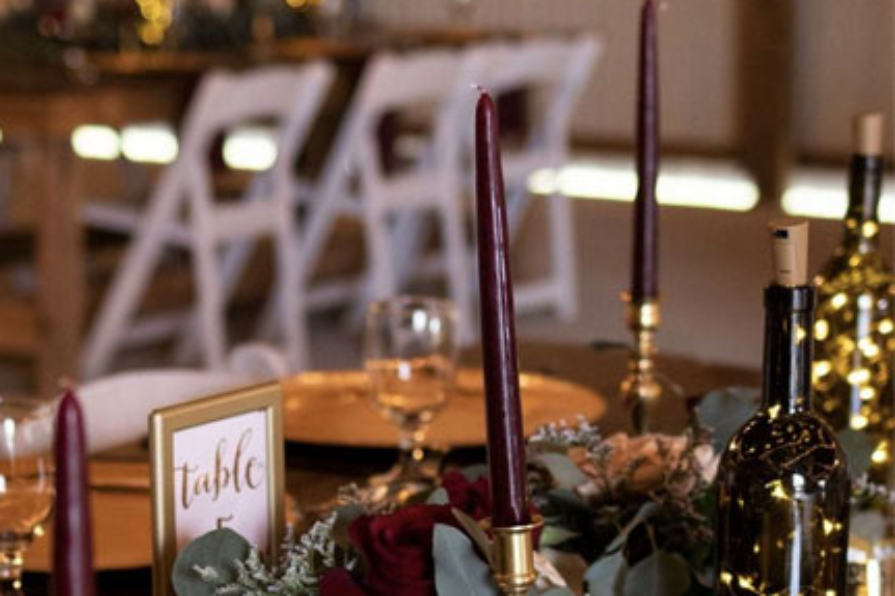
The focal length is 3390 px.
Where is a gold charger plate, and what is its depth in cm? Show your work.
Location: (453, 426)
Edge pixels: (287, 414), (607, 401)
Apparent span = sqrt((607 - 287)^2 + (414 - 401)^2) = 320 px
Physical span: about 28.1 cm
Depth = focal length * physical span / apparent span = 3390 * 28.1 / 320 = 297.7 cm
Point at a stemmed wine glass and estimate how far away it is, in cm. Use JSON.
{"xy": [3, 482], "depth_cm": 224.0}
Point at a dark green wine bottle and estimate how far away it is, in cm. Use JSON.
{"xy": [779, 538], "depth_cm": 203.5}
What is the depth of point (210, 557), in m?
1.985
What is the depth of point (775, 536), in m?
2.036
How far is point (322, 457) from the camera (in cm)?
287.3
